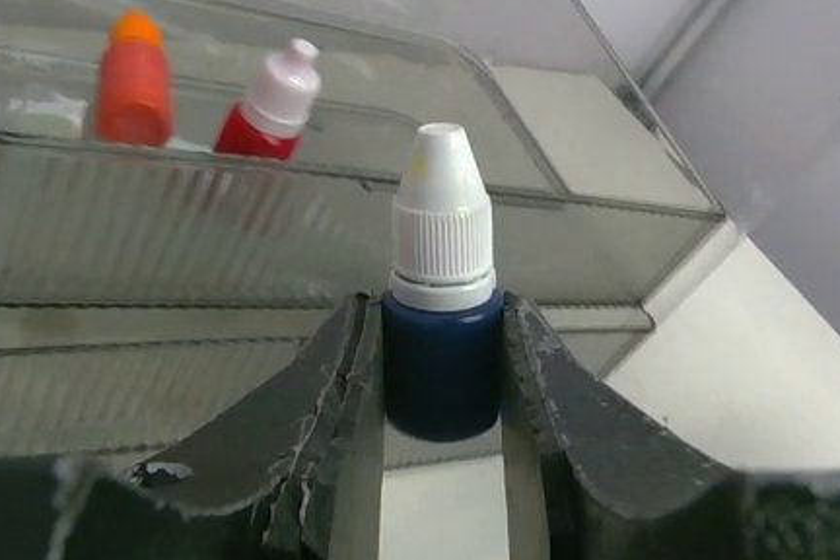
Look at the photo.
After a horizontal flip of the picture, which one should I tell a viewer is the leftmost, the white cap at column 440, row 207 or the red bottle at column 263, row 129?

The white cap.

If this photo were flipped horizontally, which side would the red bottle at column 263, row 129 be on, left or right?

Right.

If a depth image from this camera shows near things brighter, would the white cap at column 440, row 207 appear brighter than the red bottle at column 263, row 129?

Yes.

